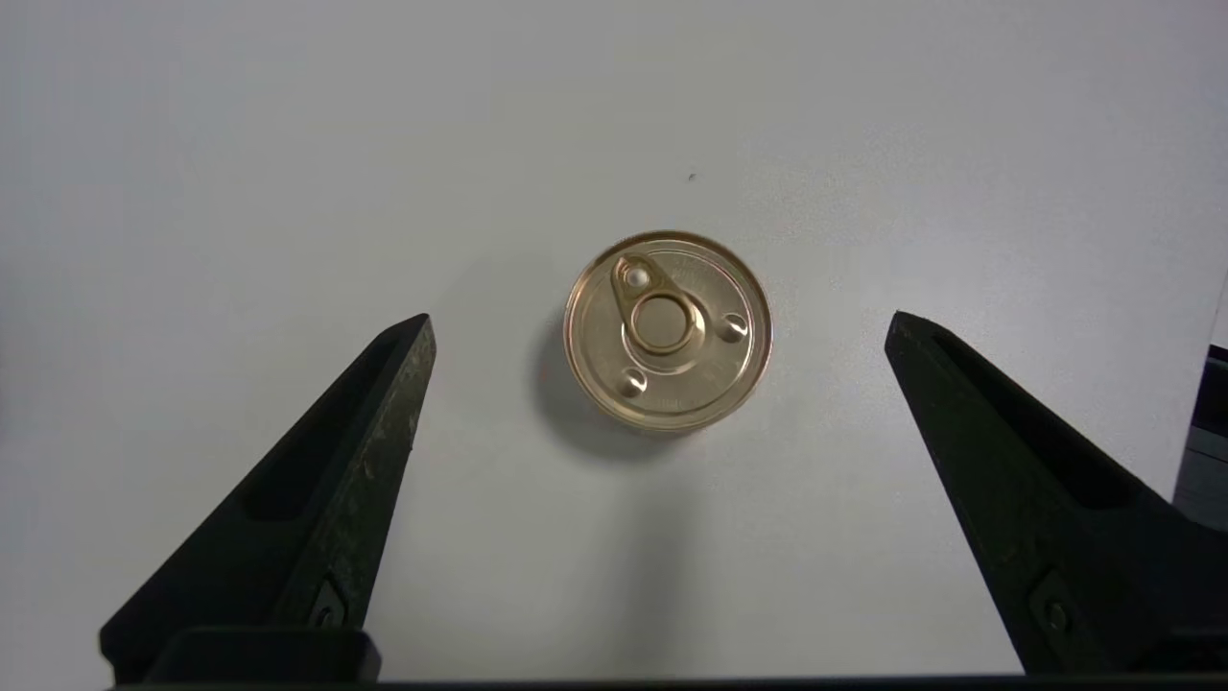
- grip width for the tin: 2.6 inches
